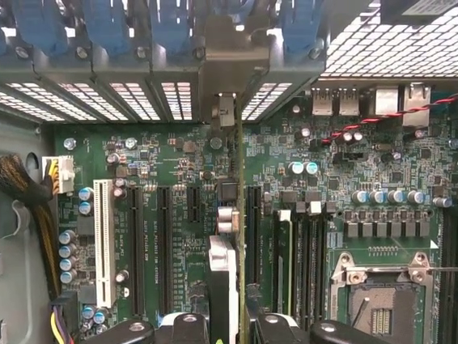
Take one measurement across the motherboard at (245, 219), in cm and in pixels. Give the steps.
Physical span ≈ 27.5 cm
Edges: (58, 208), (442, 232)
Apparent span = √((442 − 58)² + (232 − 208)²) = 385 px
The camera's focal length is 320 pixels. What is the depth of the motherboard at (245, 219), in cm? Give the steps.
Distance from the camera = focal length × physical span ÷ apparent span = 320 × 27.5 ÷ 385 = 22.9 cm
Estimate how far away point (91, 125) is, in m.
0.218
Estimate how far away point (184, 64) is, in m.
0.111
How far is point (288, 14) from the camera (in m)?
0.095
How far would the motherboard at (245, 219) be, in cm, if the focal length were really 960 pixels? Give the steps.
Distance from the camera = focal length × physical span ÷ apparent span = 960 × 27.5 ÷ 385 = 68.6 cm
